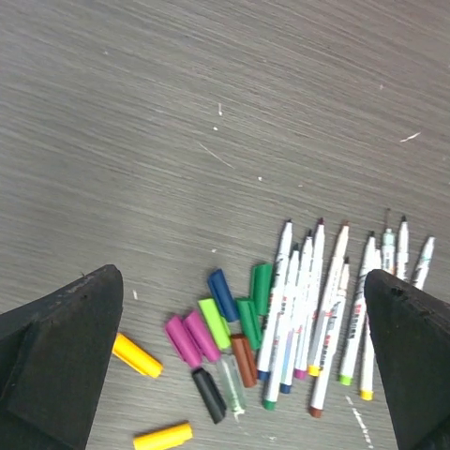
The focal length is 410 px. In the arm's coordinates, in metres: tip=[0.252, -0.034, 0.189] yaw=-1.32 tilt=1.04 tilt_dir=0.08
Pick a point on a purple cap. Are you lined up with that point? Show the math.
Purple cap: pixel (175, 330)
Spot straight below the gripper: (184, 282)
Error right in the picture ≈ -0.007 m
Error up in the picture ≈ -0.035 m
Picture right, in the arm's axes = (cos(yaw), sin(yaw)) = (cos(-1.32), sin(-1.32)) = (0.248, -0.969)
Picture up, in the arm's axes = (-sin(yaw), cos(yaw)) = (0.969, 0.248)
Move = error right × picture right + error up × picture up = -0.007 × (0.248, -0.969) + (-0.035) × (0.969, 0.248) = (-0.036, -0.002) m
Target = tip + move = (0.252, -0.034) + (-0.036, -0.002) = (0.216, -0.036) m
Length of the move = √((-0.036)² + (-0.002)²) = 0.036 m
Lined up (within 0.02 m)? 0.036 ≥ 0.02, so no
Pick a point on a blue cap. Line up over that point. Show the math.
Blue cap: pixel (217, 283)
Spot straight below the gripper: (184, 282)
Error right in the picture ≈ 0.024 m
Error up in the picture ≈ -0.001 m
Picture right, in the arm's axes = (cos(yaw), sin(yaw)) = (cos(-1.32), sin(-1.32)) = (0.248, -0.969)
Picture up, in the arm's axes = (-sin(yaw), cos(yaw)) = (0.969, 0.248)
Move = error right × picture right + error up × picture up = 0.024 × (0.248, -0.969) + (-0.001) × (0.969, 0.248) = (0.005, -0.024) m
Target = tip + move = (0.252, -0.034) + (0.005, -0.024) = (0.257, -0.058) m
Length of the move = √(0.005² + (-0.024)²) = 0.025 m
Lined up before moving (within 0.02 m)? 0.025 ≥ 0.02, so no
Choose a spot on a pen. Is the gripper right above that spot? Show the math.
Pen: pixel (280, 262)
Spot straight below the gripper: (184, 282)
Error right in the picture ≈ 0.076 m
Error up in the picture ≈ 0.016 m
Picture right, in the arm's axes = (cos(yaw), sin(yaw)) = (cos(-1.32), sin(-1.32)) = (0.248, -0.969)
Picture up, in the arm's axes = (-sin(yaw), cos(yaw)) = (0.969, 0.248)
Move = error right × picture right + error up × picture up = 0.076 × (0.248, -0.969) + 0.016 × (0.969, 0.248) = (0.034, -0.070) m
Target = tip + move = (0.252, -0.034) + (0.034, -0.070) = (0.286, -0.104) m
Length of the move = √(0.034² + (-0.070)²) = 0.078 m
Lined up (within 0.02 m)? 0.078 ≥ 0.02, so no
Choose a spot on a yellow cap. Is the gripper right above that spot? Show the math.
Yellow cap: pixel (126, 351)
Spot straight below the gripper: (184, 282)
Error right in the picture ≈ -0.042 m
Error up in the picture ≈ -0.049 m
Picture right, in the arm's axes = (cos(yaw), sin(yaw)) = (cos(-1.32), sin(-1.32)) = (0.248, -0.969)
Picture up, in the arm's axes = (-sin(yaw), cos(yaw)) = (0.969, 0.248)
Move = error right × picture right + error up × picture up = -0.042 × (0.248, -0.969) + (-0.049) × (0.969, 0.248) = (-0.058, 0.029) m
Target = tip + move = (0.252, -0.034) + (-0.058, 0.029) = (0.194, -0.005) m
Length of the move = √((-0.058)² + 0.029²) = 0.065 m
Lined up (within 0.02 m)? 0.065 ≥ 0.02, so no
